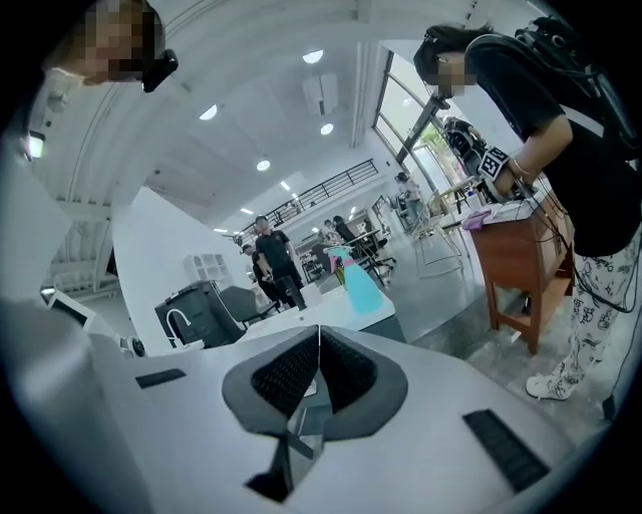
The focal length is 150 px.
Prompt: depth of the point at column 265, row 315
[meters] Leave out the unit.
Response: 1.52

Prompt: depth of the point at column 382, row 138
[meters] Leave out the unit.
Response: 4.33

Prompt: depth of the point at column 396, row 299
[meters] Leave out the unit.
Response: 1.29

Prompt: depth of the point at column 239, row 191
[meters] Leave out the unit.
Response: 5.41

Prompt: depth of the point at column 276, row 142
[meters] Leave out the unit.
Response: 4.34

